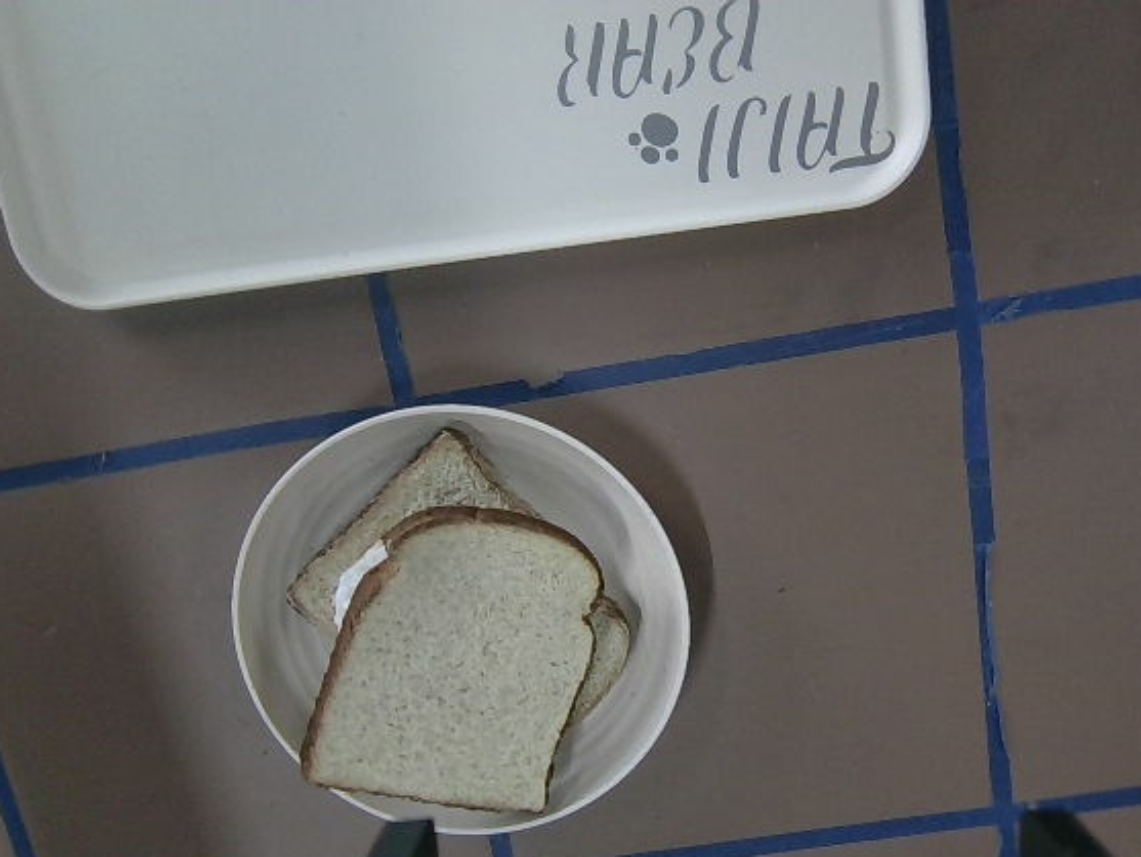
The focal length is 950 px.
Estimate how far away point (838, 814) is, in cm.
46.1
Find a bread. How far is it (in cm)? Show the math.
Location: (463, 650)
Opposite edges: (416, 799), (506, 511)
Size in the image = √((506 − 416)² + (799 − 511)²) = 302 px
Real size ≈ 13.3 cm
Depth = focal length × real size ÷ size in the image = 950 × 13.3 ÷ 302 = 41.8 cm
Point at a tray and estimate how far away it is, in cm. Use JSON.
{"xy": [189, 148], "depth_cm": 39.2}
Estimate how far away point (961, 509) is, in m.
0.42
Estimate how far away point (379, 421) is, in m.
0.39
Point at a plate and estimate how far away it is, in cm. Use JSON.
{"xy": [558, 472], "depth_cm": 41.4}
